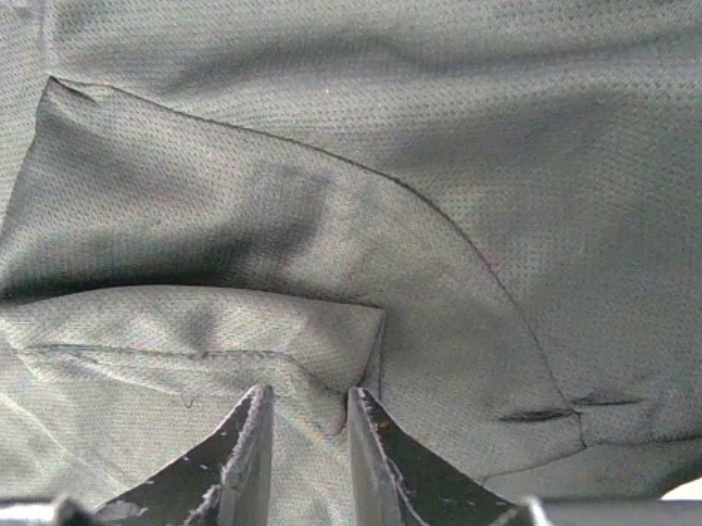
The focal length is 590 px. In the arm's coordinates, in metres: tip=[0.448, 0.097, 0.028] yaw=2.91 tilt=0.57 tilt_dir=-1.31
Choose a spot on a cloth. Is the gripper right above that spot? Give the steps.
Cloth: at (477, 191)
Spot straight below the gripper: (314, 391)
Offset right in the picture ≈ 0.036 m
Offset up in the picture ≈ 0.052 m
Picture right, in the arm's axes = (cos(yaw), sin(yaw)) = (cos(2.91), sin(2.91)) = (-0.973, 0.230)
Picture up, in the arm's axes = (-sin(yaw), cos(yaw)) = (-0.230, -0.973)
Move = offset right * picture right + offset up * picture up = 0.036 * (-0.973, 0.230) + 0.052 * (-0.230, -0.973) = (-0.047, -0.042) m
New position = tip + move = (0.448, 0.097) + (-0.047, -0.042) = (0.401, 0.055) m
Length of the move = sqrt((-0.047)^2 + (-0.042)^2) = 0.063 m
Lined up (within 0.02 m)? 0.063 >= 0.02, so no
